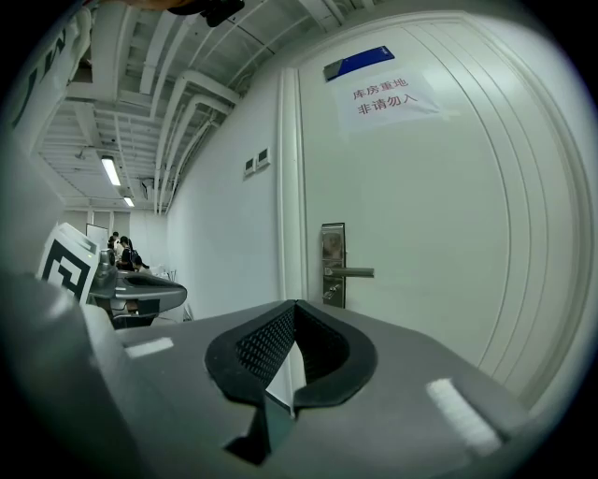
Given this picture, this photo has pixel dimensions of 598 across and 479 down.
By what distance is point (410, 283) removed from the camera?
276mm

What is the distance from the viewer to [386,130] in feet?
0.95

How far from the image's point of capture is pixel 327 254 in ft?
1.33

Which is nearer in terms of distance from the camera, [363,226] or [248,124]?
[363,226]

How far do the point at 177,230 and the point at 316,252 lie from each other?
2763 mm

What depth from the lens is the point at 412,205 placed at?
27.3 cm

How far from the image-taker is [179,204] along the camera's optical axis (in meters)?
1.98

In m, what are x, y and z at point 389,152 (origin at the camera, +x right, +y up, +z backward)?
(0.232, 0.219, -0.294)

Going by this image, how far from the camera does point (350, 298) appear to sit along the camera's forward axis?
0.37m

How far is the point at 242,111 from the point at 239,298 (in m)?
1.24

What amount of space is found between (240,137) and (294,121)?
0.47 m

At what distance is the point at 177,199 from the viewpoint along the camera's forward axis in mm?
2151

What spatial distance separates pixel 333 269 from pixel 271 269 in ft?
0.99

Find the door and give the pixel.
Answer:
(449, 234)

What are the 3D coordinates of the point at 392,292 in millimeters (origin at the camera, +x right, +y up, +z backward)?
(234, -138, -301)

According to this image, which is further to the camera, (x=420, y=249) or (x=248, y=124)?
(x=248, y=124)

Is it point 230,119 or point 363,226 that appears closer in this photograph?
point 363,226

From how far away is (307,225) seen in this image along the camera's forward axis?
1.495 ft
